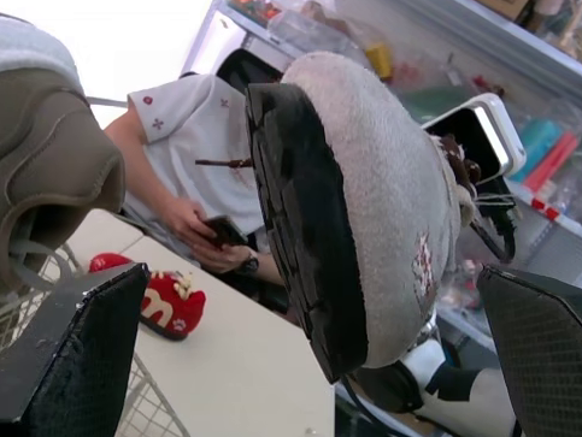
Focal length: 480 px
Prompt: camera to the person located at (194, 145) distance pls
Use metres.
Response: approximately 1.133 m

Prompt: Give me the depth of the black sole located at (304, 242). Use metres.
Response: approximately 0.104 m

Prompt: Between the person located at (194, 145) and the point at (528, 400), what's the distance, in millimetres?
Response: approximately 1103 mm

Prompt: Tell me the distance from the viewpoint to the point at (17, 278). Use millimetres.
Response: approximately 226 mm

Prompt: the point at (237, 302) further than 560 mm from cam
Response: yes

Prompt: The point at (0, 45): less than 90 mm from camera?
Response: no

